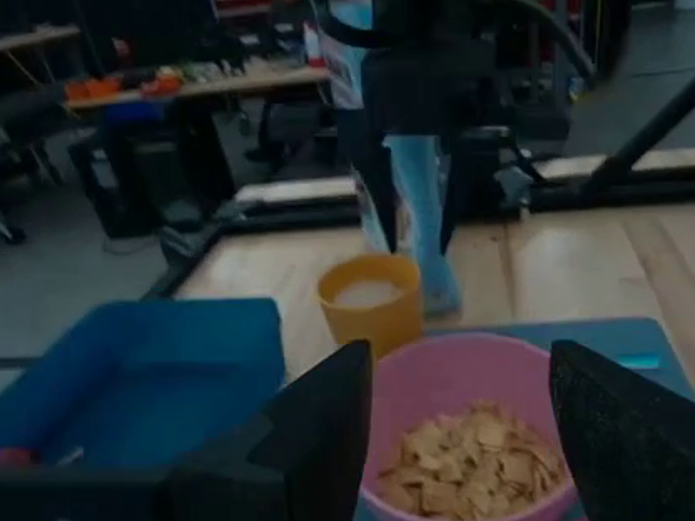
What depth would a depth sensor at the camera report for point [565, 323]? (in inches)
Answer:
approximately 18.4 in
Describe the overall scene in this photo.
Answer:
A robot's dark gripper fingers frame a pink bowl of small tan cereal-like squares on a light wooden table. A yellow cup, a blue bin and a blue-grey mat are nearby, and another dark robot arm or gripper is visible behind the cup. The background is a dim workspace with desks and equipment.
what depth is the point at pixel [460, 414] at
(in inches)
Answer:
approximately 14.5 in
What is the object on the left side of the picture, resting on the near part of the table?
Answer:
A blue plastic bin
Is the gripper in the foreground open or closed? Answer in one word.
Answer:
Open
